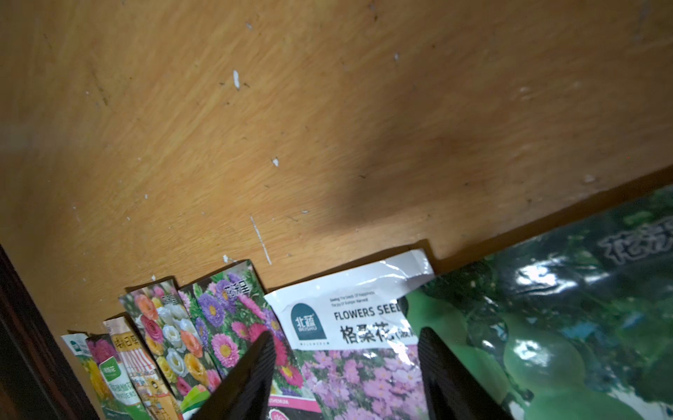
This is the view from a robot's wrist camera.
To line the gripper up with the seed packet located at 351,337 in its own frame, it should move 6 mm to the right and 35 mm down.
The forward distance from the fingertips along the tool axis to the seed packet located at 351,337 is 27 mm.
